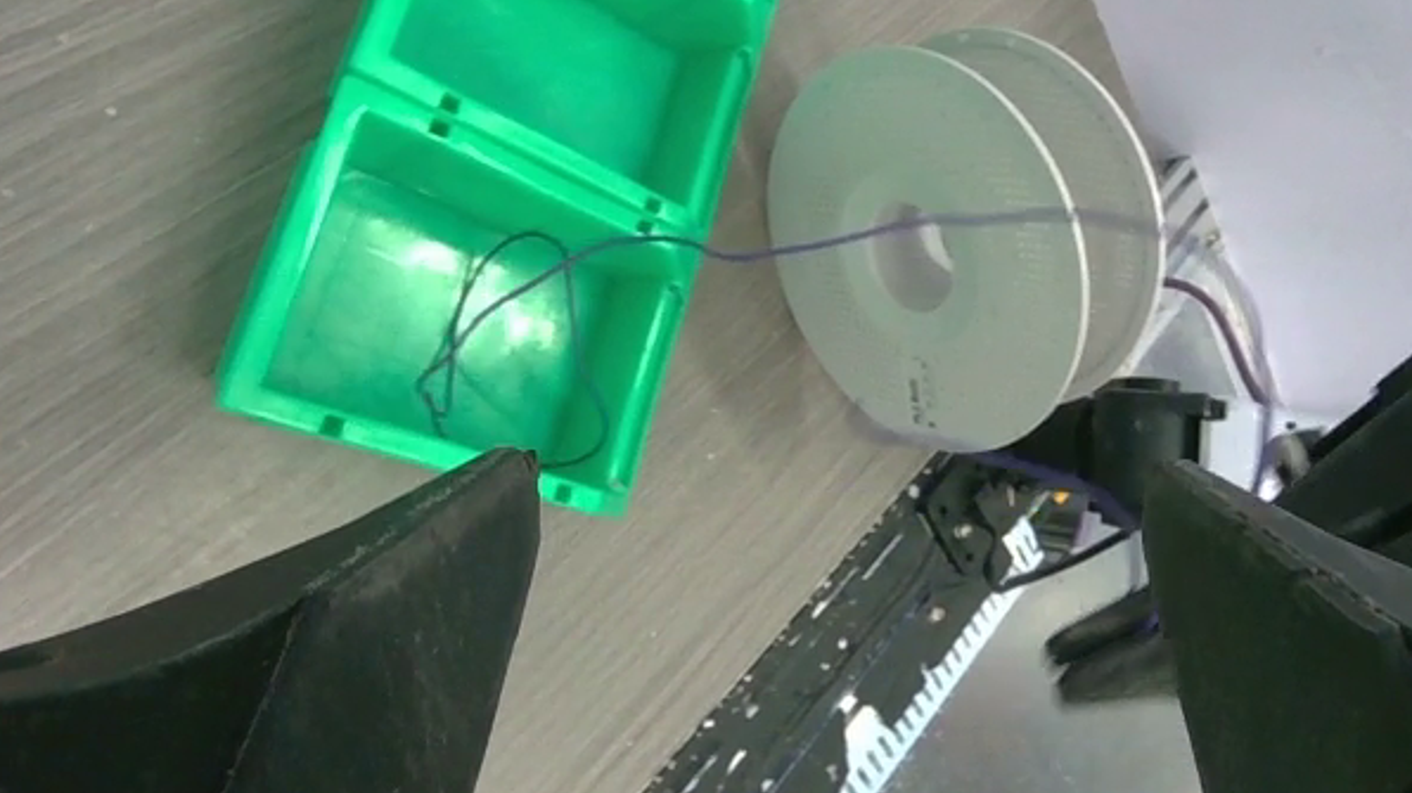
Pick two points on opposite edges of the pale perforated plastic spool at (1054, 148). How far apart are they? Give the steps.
Real size ≈ 16.3 cm
Opposite edges: (1007, 31), (1136, 349)
Size in the image = sqrt((1136 - 1007)^2 + (349 - 31)^2) = 343 px
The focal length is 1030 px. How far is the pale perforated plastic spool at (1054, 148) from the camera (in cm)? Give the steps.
Depth = focal length * real size / size in the image = 1030 * 16.3 / 343 = 48.9 cm
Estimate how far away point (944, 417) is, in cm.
50.9
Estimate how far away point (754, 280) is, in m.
0.56
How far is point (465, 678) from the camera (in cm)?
12.0
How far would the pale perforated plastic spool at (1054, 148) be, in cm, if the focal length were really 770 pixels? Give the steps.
Depth = focal length * real size / size in the image = 770 * 16.3 / 343 = 36.6 cm
